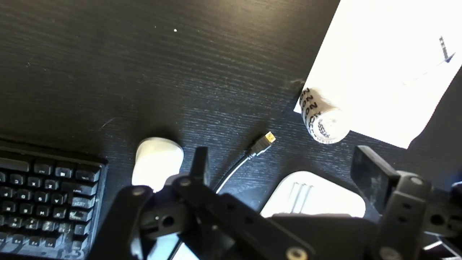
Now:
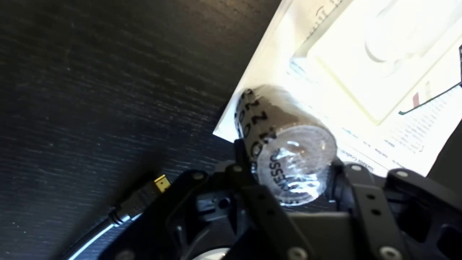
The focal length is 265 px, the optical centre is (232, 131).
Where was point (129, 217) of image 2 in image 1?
[255, 153]
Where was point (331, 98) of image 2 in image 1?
[358, 81]
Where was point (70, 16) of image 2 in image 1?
[227, 62]
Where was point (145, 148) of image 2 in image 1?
[260, 119]
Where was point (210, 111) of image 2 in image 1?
[290, 97]
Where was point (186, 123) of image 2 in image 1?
[278, 105]
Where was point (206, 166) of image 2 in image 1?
[289, 126]
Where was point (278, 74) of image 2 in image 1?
[326, 73]
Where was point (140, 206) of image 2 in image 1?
[260, 147]
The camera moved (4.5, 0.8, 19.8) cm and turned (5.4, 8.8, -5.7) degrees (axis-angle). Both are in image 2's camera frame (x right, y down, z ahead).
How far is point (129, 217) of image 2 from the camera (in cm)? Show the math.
Match in image 1: (255, 153)
Lens distortion: small
With the camera's turn undone = (255, 153) rotated by (-5.4, -8.8, 5.7) degrees = (211, 179)
Shift in x = 211 - 129 = 82 px
Pixels from centre = 211 - 232 = -21 px
Depth = (focal length * move right - pixels from centre * move ahead) / shift = (265 * 4.5 - (-21) * 19.8) / 82 = (1192.5 - (-415.8)) / 82 = 1608.3 / 82 = 19.6 cm
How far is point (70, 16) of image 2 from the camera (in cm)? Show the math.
Match in image 1: (227, 62)
Lens distortion: small
With the camera's turn undone = (227, 62) rotated by (-5.4, -8.8, 5.7) degrees = (192, 85)
Shift in x = 192 - 70 = 122 px
Pixels from centre = 192 - 232 = -40 px
Depth = (focal length * move right - pixels from centre * move ahead) / shift = (265 * 4.5 - (-40) * 19.8) / 122 = (1192.5 - (-792)) / 122 = 1984.5 / 122 = 16.3 cm
